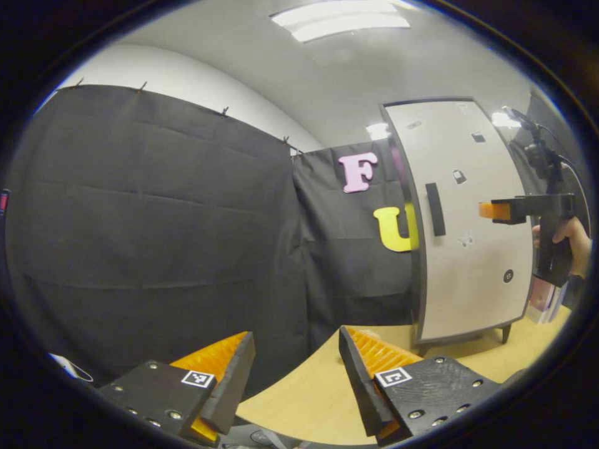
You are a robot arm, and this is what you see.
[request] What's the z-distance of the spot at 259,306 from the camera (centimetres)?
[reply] 97.4
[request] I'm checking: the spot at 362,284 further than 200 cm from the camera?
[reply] no
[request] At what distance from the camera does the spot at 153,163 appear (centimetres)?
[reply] 68.0
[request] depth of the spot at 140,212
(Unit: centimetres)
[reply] 61.7
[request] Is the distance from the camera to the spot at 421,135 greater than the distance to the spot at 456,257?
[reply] yes
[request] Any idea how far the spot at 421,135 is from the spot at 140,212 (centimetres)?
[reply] 105.6
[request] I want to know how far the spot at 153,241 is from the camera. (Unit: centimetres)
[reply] 64.5
